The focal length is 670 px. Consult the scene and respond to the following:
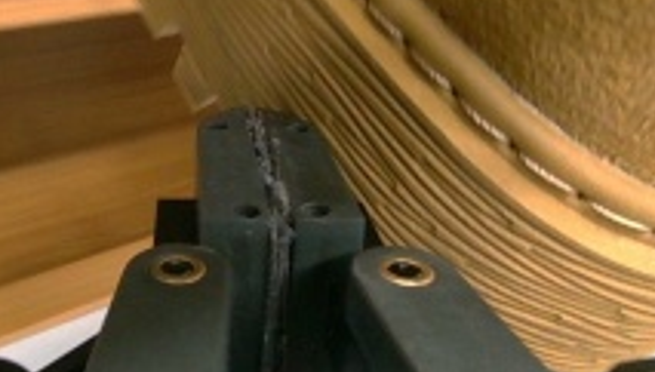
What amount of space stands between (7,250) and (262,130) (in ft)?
0.670

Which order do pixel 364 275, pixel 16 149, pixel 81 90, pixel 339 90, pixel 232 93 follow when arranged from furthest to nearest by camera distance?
pixel 81 90, pixel 16 149, pixel 232 93, pixel 339 90, pixel 364 275

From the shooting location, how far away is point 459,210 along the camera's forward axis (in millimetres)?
104

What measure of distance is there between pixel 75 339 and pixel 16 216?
6.0cm

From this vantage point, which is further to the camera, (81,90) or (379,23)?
(81,90)

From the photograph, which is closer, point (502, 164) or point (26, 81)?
point (502, 164)

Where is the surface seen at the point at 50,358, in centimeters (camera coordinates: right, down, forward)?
(-11.0, 6.9, 25.6)

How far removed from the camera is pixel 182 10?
13.5cm

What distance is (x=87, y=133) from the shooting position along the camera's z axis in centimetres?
31.9

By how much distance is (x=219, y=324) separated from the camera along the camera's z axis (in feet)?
0.214

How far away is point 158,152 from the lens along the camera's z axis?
33.3 centimetres

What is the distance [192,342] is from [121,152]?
0.908 feet

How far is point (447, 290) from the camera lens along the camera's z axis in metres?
0.075

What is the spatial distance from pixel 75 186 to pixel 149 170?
1.53 inches

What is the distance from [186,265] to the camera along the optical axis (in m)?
0.074

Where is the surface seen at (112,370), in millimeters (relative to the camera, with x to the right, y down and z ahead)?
(-19, 16, 58)

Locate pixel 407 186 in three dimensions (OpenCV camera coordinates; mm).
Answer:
(12, 0, 108)

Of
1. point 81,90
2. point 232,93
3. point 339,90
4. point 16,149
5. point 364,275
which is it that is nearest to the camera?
point 364,275

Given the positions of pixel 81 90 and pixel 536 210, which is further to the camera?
pixel 81 90

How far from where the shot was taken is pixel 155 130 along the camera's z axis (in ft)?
1.116

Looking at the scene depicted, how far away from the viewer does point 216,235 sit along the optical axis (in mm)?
82

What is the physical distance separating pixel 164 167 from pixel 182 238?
0.251m

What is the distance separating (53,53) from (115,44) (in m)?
0.038
